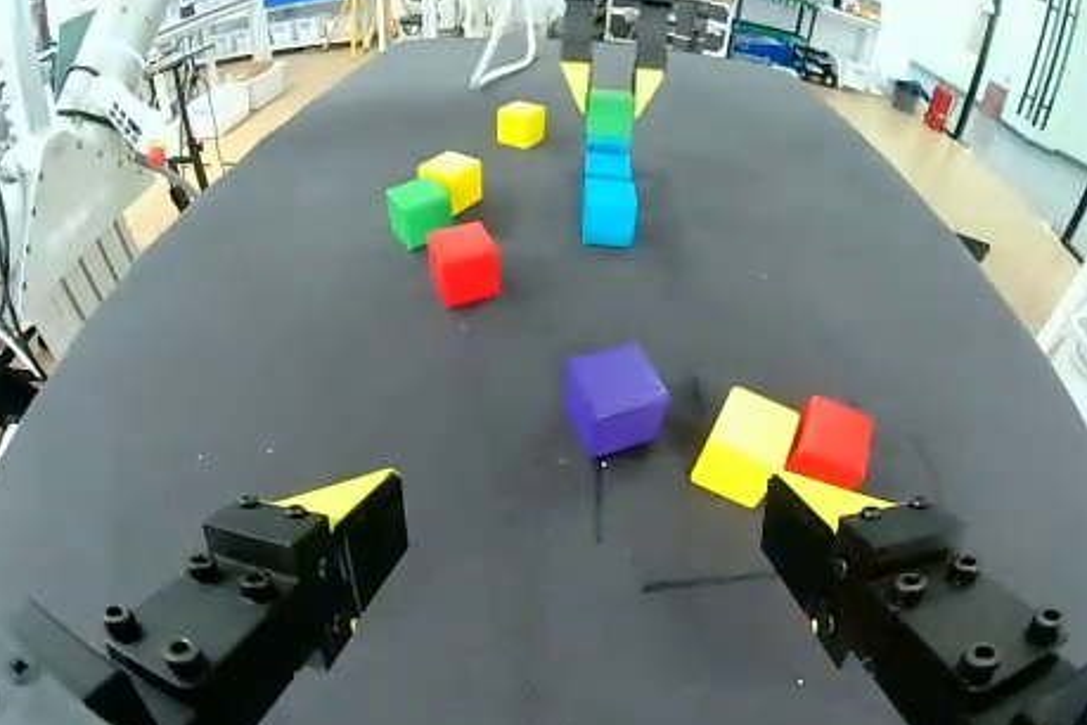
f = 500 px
If the red cube @ (462, 249) should be pushed away from the yellow cube @ (747, 444), do the fingers go on its left or right side in the camera image?
right
A robot reported the green cube @ (415, 202) as the less distant object compared with the purple cube @ (616, 392). Was that report accurate?
no
If the image were flipped top-to-bottom, would the yellow cube @ (747, 444) lie to the right or left of the red cube @ (462, 249)?
right
With fake shallow focus locked on the nearest part of the scene, which of the green cube @ (415, 202) or the yellow cube @ (747, 444) would look softer?
the green cube
